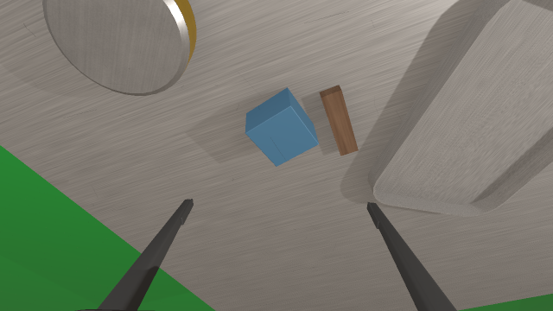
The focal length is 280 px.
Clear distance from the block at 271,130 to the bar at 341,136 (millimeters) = 14 millimetres
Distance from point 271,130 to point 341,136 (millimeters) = 74 millimetres
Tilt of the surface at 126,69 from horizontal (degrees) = 0°
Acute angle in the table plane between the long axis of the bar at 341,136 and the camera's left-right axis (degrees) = 68°
